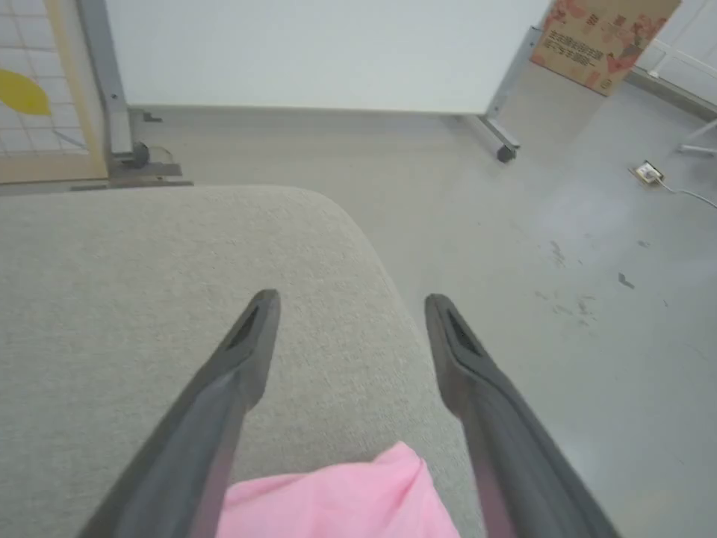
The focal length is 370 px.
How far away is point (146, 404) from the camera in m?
0.234

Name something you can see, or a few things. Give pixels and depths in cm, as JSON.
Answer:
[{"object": "plain white panel", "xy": [323, 51], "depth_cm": 90.9}, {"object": "cardboard box", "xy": [598, 37], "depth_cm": 176.6}, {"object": "grey floor", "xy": [606, 314], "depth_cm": 98.1}]

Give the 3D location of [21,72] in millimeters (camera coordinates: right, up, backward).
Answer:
(-575, 336, -573)

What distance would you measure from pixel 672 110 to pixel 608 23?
2.382 ft

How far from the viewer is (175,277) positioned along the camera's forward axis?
0.299m

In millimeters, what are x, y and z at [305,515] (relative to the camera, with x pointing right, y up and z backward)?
(-32, -147, -217)

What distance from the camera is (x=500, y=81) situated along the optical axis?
118.2 cm

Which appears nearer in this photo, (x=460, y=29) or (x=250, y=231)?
(x=250, y=231)

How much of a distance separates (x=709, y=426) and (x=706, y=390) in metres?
0.115

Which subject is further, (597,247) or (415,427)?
(597,247)

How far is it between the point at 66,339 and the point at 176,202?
0.164 m

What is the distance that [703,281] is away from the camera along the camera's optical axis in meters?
1.170

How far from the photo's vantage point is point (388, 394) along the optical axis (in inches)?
11.55

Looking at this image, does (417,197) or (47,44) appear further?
(417,197)

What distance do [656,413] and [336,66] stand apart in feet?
3.674

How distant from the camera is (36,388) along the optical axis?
21.7 cm

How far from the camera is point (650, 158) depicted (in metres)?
1.595

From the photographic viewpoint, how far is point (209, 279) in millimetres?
308
